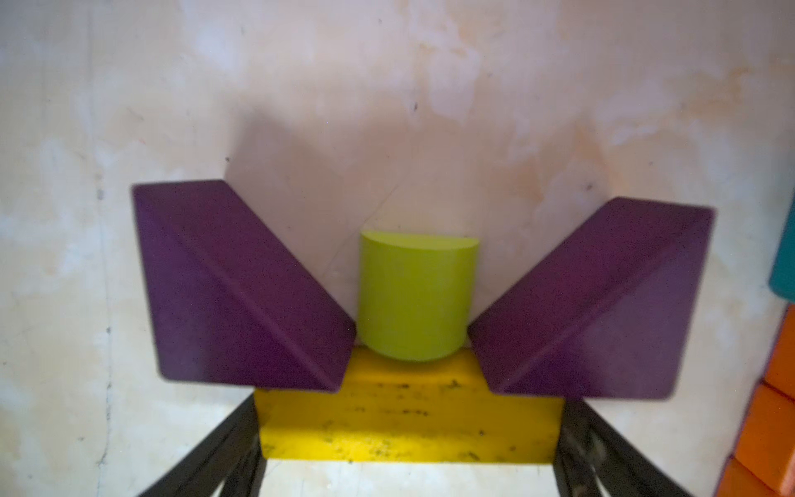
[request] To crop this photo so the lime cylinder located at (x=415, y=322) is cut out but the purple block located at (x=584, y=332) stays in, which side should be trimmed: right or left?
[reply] left
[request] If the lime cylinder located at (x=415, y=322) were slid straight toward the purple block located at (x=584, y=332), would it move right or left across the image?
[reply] right
